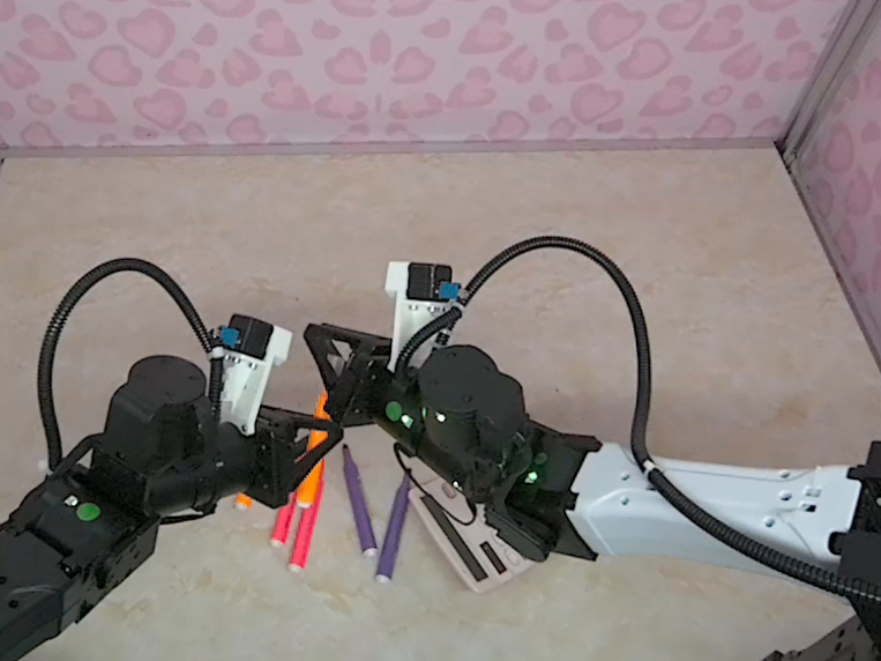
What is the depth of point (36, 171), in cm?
121.8
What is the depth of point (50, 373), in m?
0.602
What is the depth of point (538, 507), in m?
0.602
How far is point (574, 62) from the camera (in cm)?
116.6
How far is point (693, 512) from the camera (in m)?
0.515
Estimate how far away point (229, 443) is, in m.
0.686
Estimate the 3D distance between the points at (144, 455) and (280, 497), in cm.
12.8
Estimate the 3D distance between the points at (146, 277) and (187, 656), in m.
0.398
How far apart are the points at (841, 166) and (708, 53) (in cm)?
24.1
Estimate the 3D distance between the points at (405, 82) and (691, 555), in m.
0.761
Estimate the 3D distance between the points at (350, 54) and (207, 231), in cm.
30.2
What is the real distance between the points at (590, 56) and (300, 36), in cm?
38.8
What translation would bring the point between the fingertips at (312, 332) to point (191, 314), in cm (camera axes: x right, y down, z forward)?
-9.4, -2.6, -9.4
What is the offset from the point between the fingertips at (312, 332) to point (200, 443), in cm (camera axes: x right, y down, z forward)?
-8.4, 7.2, -11.1
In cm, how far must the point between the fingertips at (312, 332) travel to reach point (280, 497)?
15.7
